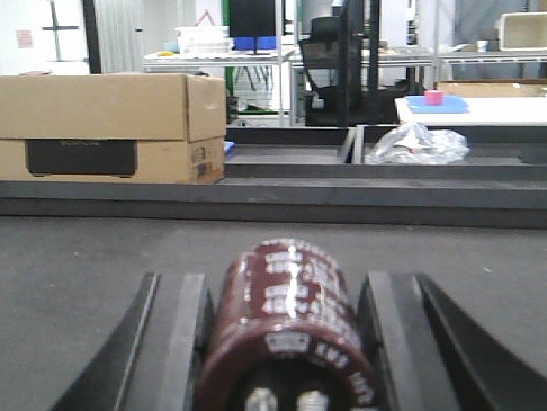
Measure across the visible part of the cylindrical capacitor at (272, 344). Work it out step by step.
Physical size ≈ 2.5 cm
Edges: (208, 344), (361, 344)
Size in the image = 361 − 208 = 153 px
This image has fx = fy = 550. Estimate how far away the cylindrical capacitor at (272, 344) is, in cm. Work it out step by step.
Distance = focal length × physical size ÷ size in the image = 550 × 2.5 ÷ 153 = 9.0 cm
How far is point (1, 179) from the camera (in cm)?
112.1
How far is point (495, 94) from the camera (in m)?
2.56
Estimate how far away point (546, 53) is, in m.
2.91
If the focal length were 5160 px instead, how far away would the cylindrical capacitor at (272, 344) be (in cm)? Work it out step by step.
Distance = focal length × physical size ÷ size in the image = 5160 × 2.5 ÷ 153 = 84.3 cm
